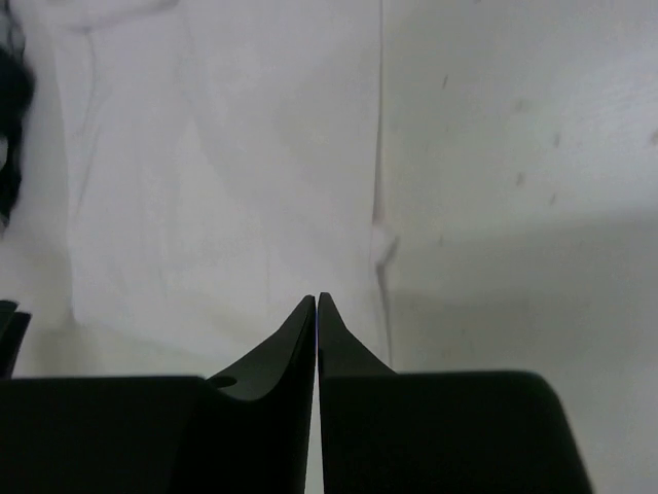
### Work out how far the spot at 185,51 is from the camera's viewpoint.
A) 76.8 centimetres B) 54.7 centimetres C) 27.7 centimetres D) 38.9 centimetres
C

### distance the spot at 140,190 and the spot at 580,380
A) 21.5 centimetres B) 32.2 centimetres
B

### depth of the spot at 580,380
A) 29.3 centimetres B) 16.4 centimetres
B

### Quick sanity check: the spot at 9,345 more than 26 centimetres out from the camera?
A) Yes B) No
A

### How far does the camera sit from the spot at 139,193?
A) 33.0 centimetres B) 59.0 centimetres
A

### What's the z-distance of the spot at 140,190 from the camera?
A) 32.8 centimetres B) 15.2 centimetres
A

